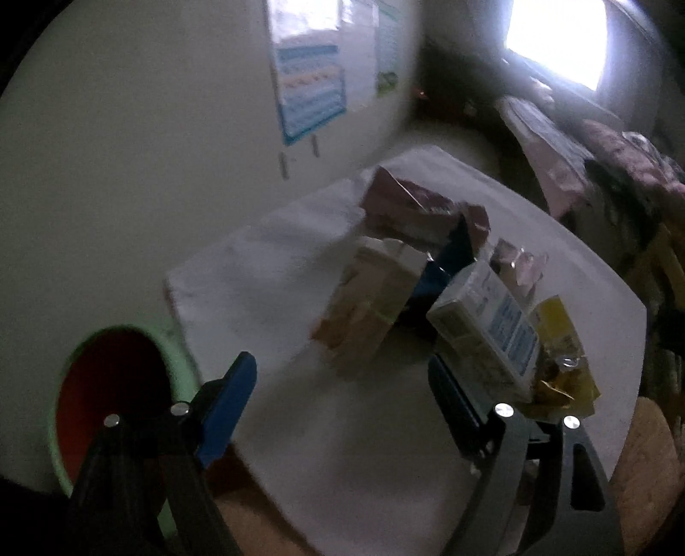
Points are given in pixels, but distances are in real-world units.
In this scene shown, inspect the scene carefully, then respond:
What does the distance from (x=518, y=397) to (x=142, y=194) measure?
54.4 cm

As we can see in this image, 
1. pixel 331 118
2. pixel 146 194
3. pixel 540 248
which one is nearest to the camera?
pixel 540 248

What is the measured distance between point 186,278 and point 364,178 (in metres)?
0.295

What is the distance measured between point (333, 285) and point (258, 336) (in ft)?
0.290

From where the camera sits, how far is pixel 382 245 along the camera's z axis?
7.29 inches

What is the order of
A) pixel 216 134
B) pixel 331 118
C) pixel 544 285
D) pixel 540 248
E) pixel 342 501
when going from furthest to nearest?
1. pixel 331 118
2. pixel 216 134
3. pixel 540 248
4. pixel 544 285
5. pixel 342 501

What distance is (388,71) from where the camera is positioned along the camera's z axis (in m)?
1.039

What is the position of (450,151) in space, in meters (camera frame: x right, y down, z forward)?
(0.706, -0.903, 1.448)

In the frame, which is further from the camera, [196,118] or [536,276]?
[196,118]

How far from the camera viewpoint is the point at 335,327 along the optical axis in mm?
186

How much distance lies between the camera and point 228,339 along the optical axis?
0.747 ft

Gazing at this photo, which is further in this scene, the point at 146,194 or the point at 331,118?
the point at 331,118

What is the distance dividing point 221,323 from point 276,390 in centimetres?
9.1

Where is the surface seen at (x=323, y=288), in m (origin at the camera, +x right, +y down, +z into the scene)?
(-0.018, 0.000, 0.261)

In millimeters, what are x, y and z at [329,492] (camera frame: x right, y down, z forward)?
(-9, 146, 148)

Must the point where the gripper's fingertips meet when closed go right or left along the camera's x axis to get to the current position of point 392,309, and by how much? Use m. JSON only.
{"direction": "right", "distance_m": 0.035}

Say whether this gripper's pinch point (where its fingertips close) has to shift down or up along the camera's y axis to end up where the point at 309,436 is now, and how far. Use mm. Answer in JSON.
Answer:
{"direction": "down", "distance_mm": 76}

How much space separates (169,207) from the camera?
1.255 feet

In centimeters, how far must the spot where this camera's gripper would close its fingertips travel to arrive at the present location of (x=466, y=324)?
8.6

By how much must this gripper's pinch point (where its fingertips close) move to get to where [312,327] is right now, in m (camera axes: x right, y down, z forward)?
(-0.026, -0.001, 0.103)

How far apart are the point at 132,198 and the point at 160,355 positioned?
0.938ft

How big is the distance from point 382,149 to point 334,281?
135.9 cm

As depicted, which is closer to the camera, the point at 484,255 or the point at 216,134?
the point at 484,255

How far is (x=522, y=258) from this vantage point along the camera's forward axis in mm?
231

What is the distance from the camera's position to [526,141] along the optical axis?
0.720 meters

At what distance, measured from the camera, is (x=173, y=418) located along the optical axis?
6.3 centimetres

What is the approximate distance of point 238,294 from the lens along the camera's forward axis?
260 millimetres
